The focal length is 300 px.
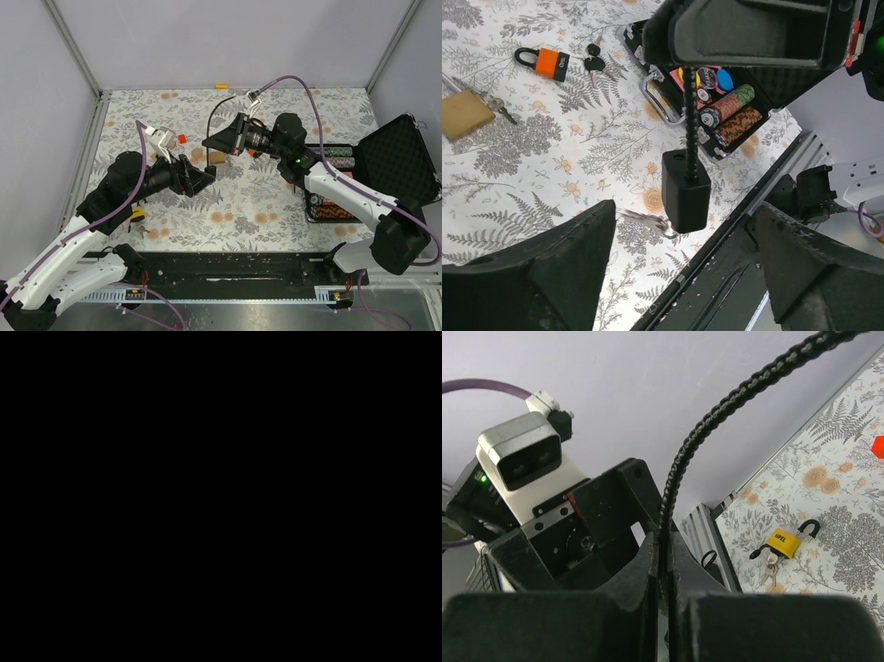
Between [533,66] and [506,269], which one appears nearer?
[506,269]

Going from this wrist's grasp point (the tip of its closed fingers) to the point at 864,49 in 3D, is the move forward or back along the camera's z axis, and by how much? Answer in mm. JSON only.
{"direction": "forward", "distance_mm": 63}

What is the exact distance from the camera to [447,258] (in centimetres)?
33.2

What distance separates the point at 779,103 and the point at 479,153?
57.4 centimetres

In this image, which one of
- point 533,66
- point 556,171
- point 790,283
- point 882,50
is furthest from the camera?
point 533,66

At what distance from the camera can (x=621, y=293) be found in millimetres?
398

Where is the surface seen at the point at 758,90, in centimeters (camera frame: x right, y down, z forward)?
(21.8, -17.0, 65.9)

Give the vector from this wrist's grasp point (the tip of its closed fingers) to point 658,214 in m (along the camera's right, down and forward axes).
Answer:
(-0.017, 0.057, 0.320)

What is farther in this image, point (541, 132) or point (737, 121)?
point (737, 121)

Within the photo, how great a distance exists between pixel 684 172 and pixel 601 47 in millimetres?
471

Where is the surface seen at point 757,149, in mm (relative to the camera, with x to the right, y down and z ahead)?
(211, -36, 643)

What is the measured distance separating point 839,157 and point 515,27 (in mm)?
790

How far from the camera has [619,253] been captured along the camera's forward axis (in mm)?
418

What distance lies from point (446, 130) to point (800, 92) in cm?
62.2

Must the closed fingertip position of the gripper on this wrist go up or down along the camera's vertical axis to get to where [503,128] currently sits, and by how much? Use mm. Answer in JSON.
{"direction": "up", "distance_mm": 69}

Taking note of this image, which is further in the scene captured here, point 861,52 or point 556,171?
point 556,171

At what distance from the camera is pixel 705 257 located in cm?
48.0

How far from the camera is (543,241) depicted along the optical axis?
0.310 ft

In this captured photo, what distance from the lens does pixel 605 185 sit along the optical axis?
446mm

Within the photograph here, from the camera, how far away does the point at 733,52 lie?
4.42 inches

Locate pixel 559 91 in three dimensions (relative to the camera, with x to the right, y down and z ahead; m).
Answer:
(-0.157, -0.113, 0.468)

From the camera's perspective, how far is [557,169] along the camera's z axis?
42.2cm

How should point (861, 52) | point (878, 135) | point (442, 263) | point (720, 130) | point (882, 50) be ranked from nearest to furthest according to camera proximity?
point (861, 52)
point (882, 50)
point (442, 263)
point (720, 130)
point (878, 135)

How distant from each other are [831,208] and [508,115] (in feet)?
1.66

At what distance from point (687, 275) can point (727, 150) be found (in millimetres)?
232

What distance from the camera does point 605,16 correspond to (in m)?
0.57

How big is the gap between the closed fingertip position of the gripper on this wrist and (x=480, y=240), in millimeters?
303
